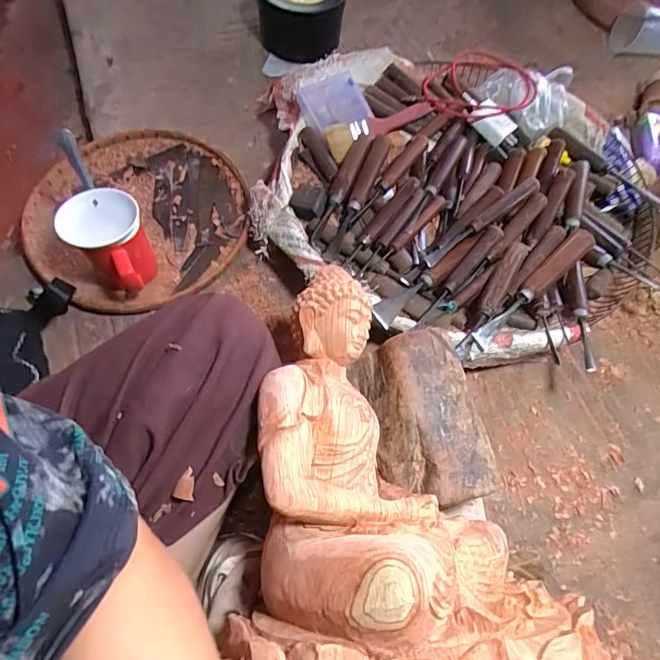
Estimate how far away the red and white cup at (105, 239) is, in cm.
54.3
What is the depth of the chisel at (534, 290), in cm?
51.0
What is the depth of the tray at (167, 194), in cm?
63.4
